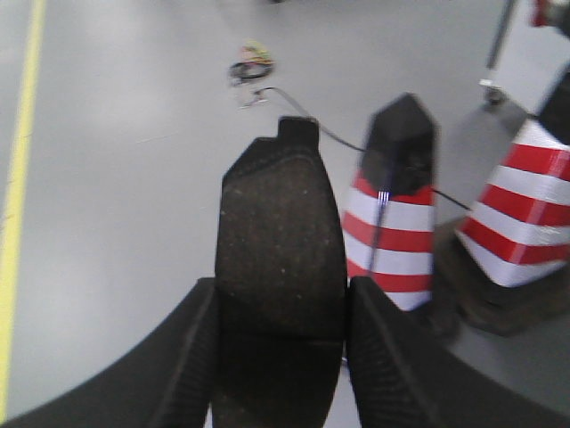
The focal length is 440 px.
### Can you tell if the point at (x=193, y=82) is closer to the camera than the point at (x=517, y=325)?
no

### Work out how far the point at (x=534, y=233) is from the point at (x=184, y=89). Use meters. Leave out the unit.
1.76

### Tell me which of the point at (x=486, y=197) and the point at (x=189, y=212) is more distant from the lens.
point at (x=189, y=212)

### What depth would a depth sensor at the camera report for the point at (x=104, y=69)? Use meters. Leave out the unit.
2.40

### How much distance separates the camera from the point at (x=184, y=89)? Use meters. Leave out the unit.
2.25

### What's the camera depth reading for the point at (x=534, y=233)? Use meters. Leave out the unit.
1.03

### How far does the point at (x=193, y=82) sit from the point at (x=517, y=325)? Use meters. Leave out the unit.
1.82

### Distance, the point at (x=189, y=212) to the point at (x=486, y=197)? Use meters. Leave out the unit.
1.03

